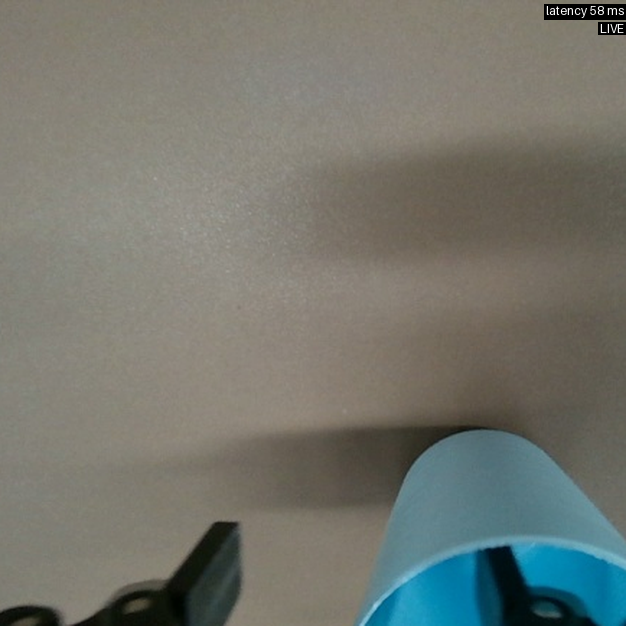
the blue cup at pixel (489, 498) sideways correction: right by 3.2 centimeters
